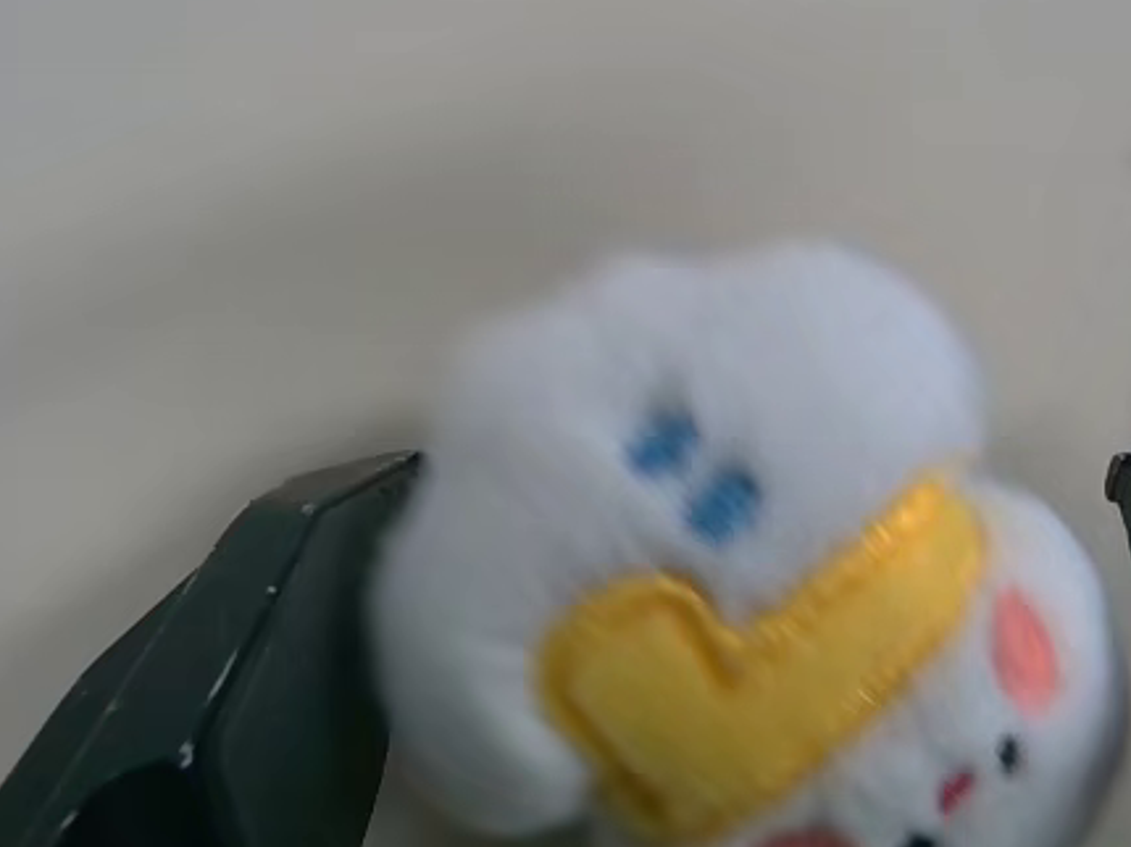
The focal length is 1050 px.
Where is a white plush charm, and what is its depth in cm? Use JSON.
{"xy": [748, 556], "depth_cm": 7.8}
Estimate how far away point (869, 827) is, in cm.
7.8
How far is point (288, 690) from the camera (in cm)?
6.7
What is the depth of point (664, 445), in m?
0.08
